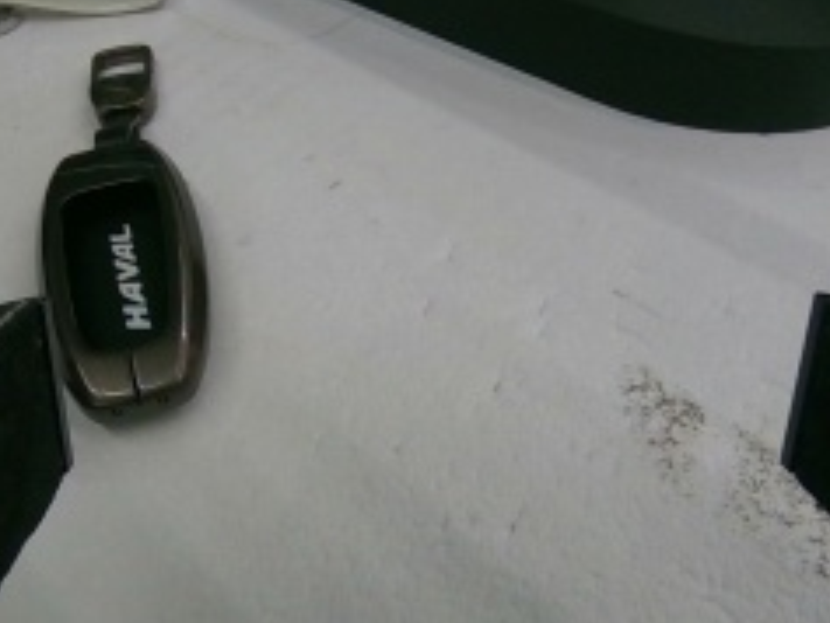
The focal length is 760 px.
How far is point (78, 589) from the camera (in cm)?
14.9
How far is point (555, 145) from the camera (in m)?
0.229
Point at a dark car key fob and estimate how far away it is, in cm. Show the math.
Location: (124, 243)
Endpoints: (43, 248), (194, 215)
Apparent size = sqrt((194 - 43)^2 + (248 - 215)^2) = 155 px
Real size: about 3.8 cm
Depth = focal length * real size / apparent size = 760 * 3.8 / 155 = 18.6 cm
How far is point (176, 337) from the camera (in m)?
0.173
